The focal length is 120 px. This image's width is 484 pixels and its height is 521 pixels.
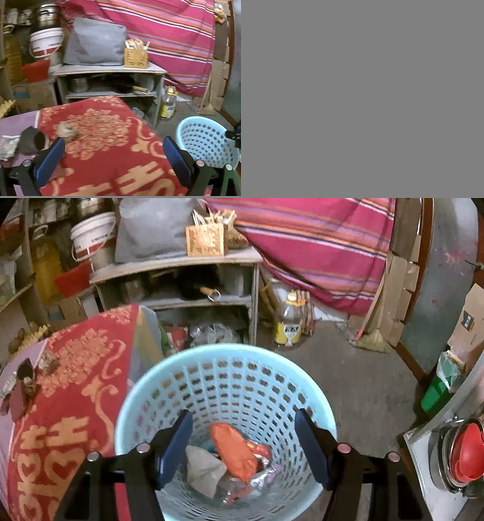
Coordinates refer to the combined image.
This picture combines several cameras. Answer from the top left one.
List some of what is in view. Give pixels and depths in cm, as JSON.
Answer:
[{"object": "red tablecloth", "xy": [113, 175], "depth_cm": 21.4}]

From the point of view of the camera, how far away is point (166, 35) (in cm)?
101.8

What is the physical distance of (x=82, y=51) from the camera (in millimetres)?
813

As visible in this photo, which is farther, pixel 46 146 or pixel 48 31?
pixel 48 31

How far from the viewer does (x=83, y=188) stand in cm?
18.1

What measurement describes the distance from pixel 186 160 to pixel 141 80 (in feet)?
2.966

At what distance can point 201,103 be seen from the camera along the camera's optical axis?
134.9cm

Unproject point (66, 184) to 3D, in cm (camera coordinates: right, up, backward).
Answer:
(-10.9, -17.7, -18.0)

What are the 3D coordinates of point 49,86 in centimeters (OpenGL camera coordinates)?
(-41.4, 7.1, -61.7)

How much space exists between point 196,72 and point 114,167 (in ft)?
4.855

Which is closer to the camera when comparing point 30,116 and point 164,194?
point 164,194

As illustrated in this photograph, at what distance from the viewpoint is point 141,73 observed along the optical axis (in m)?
0.931

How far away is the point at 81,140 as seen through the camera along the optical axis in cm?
30.3

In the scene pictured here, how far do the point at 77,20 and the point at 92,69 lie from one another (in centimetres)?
42.5

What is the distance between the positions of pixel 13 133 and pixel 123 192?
390 mm

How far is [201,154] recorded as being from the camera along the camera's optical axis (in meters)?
0.387

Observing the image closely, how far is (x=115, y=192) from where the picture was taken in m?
0.179
